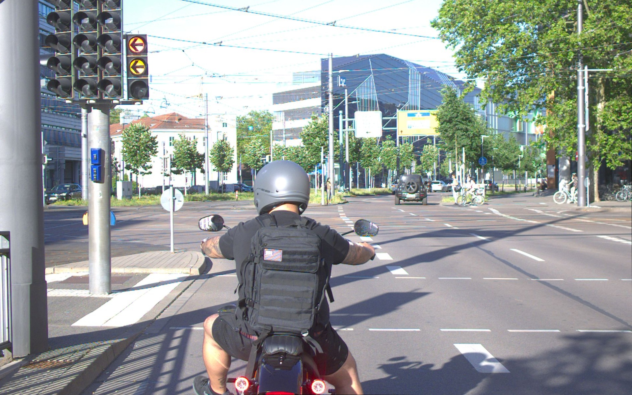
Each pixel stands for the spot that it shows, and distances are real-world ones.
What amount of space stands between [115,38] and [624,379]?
25.2ft

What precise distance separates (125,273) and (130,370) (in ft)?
27.3

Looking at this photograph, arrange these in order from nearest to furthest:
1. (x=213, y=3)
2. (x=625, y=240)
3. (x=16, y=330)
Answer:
(x=16, y=330) → (x=625, y=240) → (x=213, y=3)

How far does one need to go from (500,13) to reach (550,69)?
4.42 metres

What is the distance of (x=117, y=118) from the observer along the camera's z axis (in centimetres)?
1411

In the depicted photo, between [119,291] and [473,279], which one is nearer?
[119,291]

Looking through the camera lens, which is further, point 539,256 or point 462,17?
point 462,17

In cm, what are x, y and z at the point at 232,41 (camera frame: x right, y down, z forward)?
(-237, -438, 3273)

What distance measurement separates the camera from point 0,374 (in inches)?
312

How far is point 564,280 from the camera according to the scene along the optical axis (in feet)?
56.0

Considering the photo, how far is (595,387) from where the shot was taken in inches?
330

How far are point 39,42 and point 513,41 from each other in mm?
61018

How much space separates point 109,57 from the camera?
13.9 meters

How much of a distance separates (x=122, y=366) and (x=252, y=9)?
19.1m

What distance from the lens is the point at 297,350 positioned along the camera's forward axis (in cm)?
498

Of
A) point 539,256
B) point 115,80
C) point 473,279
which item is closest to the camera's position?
point 115,80

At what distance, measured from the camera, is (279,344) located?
506 cm

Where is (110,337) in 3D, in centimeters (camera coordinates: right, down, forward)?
(-185, 131, 1027)

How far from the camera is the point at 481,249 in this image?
2364cm

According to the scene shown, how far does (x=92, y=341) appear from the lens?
987 cm

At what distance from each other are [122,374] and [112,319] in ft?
10.2

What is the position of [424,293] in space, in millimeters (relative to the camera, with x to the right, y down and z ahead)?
(1471, 1317, 14938)

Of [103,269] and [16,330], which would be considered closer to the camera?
[16,330]
